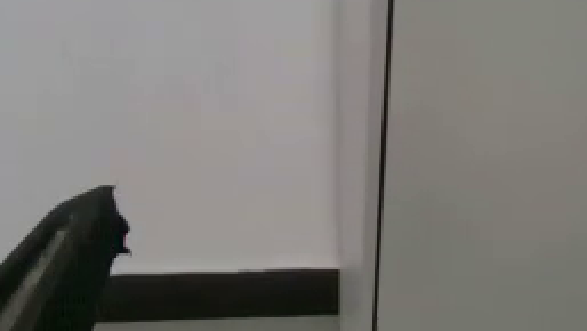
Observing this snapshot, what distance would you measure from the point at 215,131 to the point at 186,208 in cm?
11.2

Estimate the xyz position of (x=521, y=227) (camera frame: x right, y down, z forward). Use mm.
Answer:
(180, 49, 578)

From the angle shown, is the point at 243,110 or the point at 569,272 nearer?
the point at 569,272

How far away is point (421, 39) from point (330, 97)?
0.351 m

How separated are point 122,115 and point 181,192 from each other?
0.116 m

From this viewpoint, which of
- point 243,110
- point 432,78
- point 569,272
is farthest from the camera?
point 243,110

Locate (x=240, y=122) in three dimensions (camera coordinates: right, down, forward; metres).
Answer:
(-0.059, -0.047, 0.850)

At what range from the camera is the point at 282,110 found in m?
0.844

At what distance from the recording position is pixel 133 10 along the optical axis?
787 millimetres

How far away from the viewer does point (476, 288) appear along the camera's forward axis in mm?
611

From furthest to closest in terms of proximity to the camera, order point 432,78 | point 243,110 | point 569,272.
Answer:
point 243,110
point 569,272
point 432,78

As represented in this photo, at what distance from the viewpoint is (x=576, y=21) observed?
48.9cm

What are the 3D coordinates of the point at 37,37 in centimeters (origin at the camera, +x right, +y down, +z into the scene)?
(-26.2, -12.9, 79.7)

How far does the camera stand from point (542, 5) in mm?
483

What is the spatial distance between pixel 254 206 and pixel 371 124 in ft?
1.347

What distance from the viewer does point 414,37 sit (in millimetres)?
488

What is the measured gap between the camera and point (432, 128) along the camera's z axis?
0.526 m

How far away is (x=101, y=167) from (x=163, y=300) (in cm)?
19.8

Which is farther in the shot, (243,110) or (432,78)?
(243,110)

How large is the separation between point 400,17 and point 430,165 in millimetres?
117

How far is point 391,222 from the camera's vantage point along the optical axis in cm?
56.8

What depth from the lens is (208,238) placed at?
93.2 centimetres
